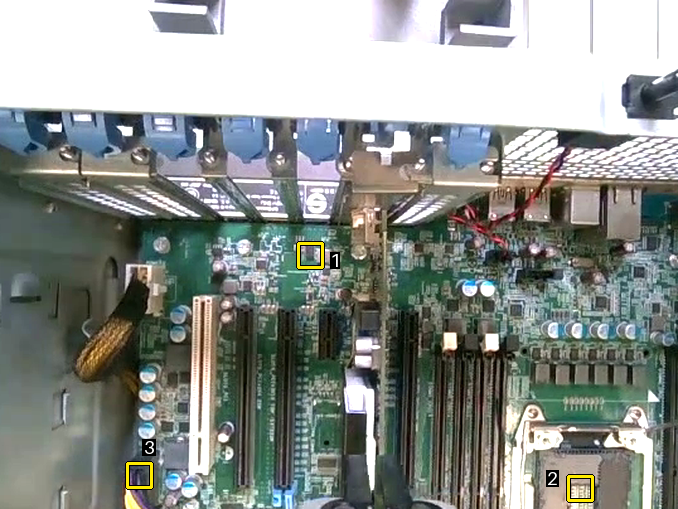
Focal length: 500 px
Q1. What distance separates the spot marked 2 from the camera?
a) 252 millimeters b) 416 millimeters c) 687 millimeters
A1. a)

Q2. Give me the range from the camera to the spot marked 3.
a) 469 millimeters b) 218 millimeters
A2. b)

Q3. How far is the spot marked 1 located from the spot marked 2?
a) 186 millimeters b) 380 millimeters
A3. a)

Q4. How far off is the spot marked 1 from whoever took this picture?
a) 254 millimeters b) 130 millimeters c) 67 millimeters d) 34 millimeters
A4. a)

